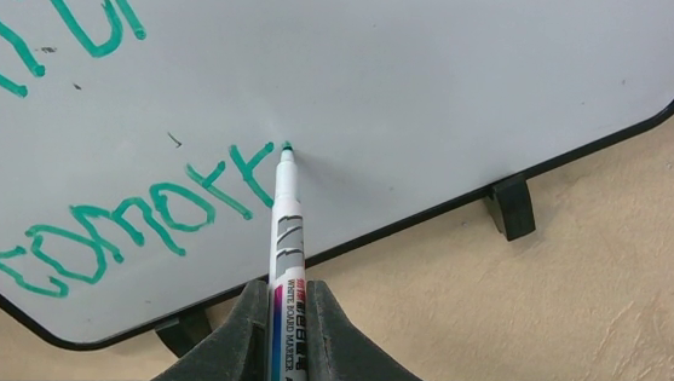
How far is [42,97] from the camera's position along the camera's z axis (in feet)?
0.547

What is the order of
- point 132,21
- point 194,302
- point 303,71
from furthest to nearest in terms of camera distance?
point 194,302 → point 303,71 → point 132,21

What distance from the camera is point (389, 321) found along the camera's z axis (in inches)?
9.73

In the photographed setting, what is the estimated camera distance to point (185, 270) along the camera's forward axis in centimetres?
22.3

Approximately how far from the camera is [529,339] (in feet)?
0.780

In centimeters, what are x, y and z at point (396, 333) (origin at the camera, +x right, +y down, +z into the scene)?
(2.8, 6.7, 24.5)

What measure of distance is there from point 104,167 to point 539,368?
0.201 m

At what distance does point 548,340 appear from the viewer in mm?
237

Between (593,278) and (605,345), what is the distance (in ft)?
0.096

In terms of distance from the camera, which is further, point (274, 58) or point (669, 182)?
point (669, 182)

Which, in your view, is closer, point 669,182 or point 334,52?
point 334,52

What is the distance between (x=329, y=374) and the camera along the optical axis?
0.265ft

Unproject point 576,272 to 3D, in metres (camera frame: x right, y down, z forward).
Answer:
(0.107, 0.037, 0.242)

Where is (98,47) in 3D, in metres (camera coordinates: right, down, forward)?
(-0.074, -0.044, 0.161)

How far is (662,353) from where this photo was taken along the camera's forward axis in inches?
9.05

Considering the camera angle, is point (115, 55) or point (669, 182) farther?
point (669, 182)

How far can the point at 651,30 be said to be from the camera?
19.8 cm

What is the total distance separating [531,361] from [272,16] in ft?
0.597

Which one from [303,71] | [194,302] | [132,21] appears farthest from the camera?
[194,302]

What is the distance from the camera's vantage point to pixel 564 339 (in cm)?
23.6

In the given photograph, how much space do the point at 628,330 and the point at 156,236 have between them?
207 millimetres

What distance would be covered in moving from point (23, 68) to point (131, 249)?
3.23 inches

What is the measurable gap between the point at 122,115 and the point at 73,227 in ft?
0.182
